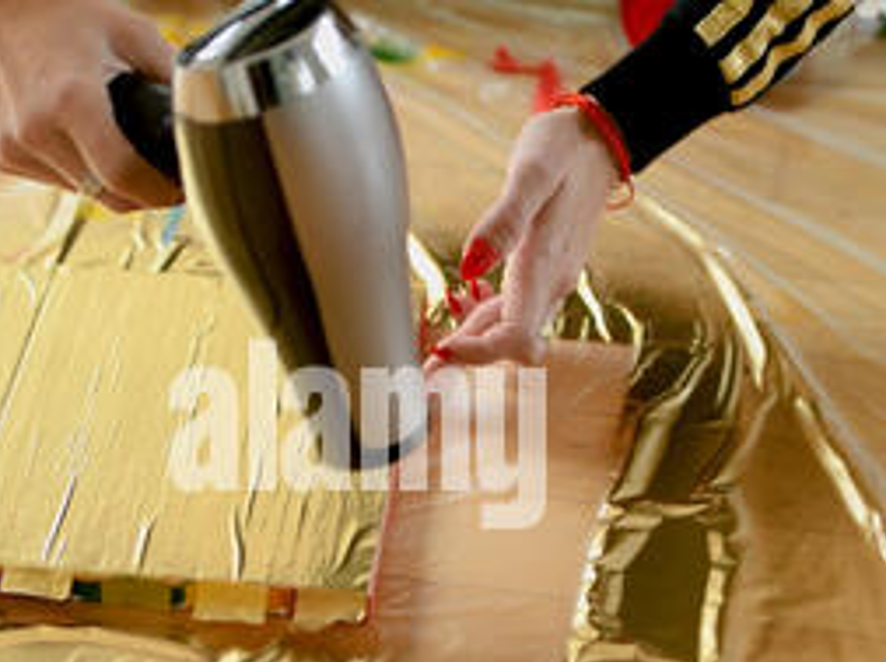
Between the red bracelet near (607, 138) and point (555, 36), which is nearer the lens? The red bracelet near (607, 138) is closer to the camera.
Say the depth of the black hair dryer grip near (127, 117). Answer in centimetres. That's 126.4 centimetres.
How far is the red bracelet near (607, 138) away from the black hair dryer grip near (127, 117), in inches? I'd say 10.7 inches.
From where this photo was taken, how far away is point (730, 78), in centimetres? Around 135.8 centimetres.
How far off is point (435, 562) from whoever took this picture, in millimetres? About 1384 millimetres from the camera.
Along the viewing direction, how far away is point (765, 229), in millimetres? Roughly 1591 millimetres from the viewpoint.
